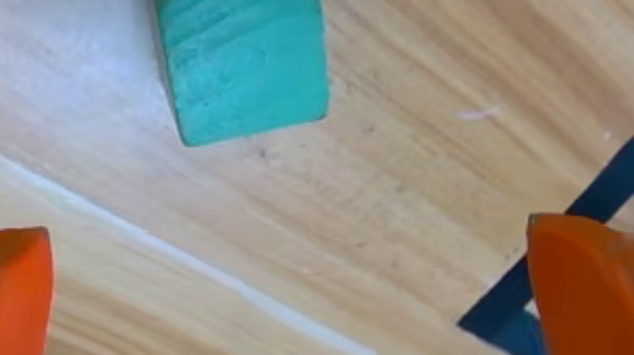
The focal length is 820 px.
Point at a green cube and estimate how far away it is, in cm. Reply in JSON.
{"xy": [235, 7], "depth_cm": 19.9}
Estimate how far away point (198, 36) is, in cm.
20.0
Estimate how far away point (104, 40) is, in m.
0.237
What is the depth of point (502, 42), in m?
0.264
